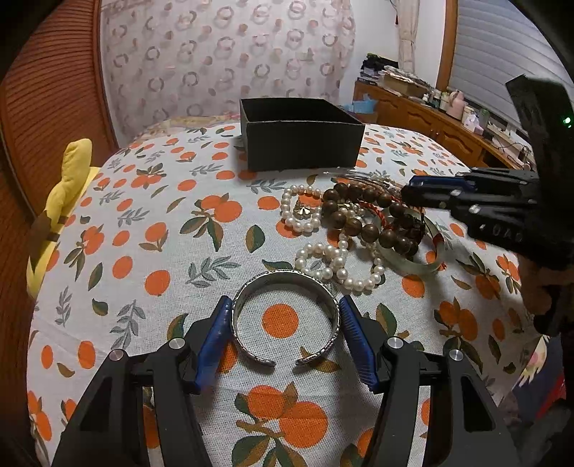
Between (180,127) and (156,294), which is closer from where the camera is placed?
(156,294)

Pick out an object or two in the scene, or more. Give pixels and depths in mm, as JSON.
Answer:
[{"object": "worktop", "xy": [144, 223], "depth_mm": 170}, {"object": "silver cuff", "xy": [285, 316], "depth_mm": 126}]

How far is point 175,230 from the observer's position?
0.544 feet

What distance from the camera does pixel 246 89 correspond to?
5.358 feet

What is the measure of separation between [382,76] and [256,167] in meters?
2.073

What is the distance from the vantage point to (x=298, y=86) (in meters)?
1.714

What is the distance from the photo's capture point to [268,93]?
1.714m

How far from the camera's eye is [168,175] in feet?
0.731

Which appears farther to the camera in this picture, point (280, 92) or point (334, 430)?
point (280, 92)

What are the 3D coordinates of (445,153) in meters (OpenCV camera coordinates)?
(0.343, -0.196, 0.356)

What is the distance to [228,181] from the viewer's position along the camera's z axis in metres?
0.214

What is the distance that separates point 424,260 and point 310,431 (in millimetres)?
154

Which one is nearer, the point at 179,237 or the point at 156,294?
the point at 156,294

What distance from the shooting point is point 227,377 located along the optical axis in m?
0.099

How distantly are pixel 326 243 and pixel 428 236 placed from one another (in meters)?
0.106

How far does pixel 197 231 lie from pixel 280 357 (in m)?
0.114

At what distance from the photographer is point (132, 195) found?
0.646 ft

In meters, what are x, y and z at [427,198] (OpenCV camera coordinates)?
(0.103, -0.034, 0.137)
